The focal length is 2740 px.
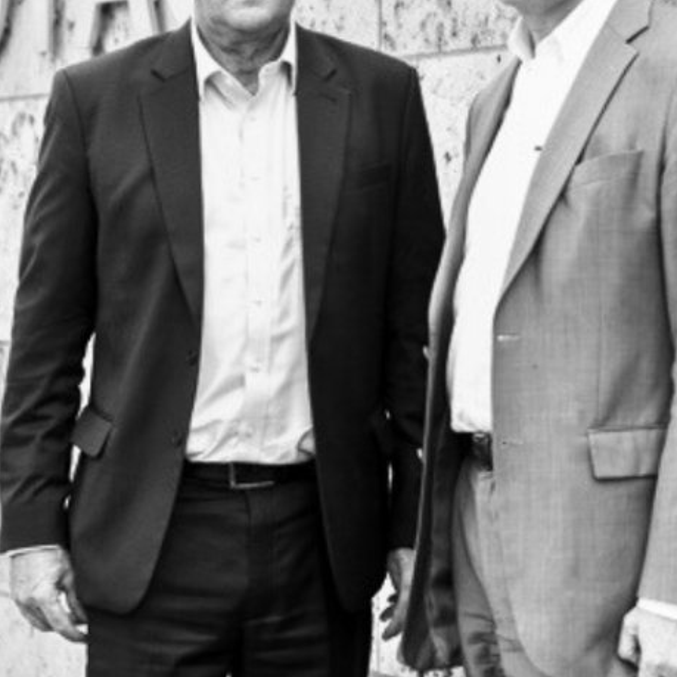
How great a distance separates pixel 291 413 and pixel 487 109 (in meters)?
0.65

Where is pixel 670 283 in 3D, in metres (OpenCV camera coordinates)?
(0.43, -0.07, 3.55)

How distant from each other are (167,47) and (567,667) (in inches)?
52.3

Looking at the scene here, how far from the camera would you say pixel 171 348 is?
4.29 metres

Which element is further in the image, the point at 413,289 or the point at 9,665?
the point at 9,665

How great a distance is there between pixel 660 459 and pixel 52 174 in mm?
1253

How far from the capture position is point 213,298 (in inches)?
171

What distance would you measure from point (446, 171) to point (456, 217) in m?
1.36

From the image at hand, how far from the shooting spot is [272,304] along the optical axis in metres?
4.34

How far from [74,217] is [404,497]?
692 mm

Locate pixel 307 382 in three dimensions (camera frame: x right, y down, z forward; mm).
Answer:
(-49, 70, 4339)

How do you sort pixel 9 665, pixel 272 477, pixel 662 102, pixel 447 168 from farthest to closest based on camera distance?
1. pixel 9 665
2. pixel 447 168
3. pixel 272 477
4. pixel 662 102

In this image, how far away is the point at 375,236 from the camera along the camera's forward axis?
440cm

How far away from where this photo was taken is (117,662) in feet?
14.3

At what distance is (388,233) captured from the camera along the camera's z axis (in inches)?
174

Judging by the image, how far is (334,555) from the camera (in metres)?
4.31

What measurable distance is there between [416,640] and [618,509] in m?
0.51

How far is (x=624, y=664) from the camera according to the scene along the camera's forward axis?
3602 mm

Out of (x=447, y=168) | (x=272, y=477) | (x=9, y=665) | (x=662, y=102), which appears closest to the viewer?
(x=662, y=102)

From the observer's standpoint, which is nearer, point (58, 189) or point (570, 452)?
point (570, 452)

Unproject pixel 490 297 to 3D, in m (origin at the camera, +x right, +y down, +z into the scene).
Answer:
(0.21, -0.06, 3.76)

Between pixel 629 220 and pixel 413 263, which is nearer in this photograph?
pixel 629 220

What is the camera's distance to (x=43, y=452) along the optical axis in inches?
173
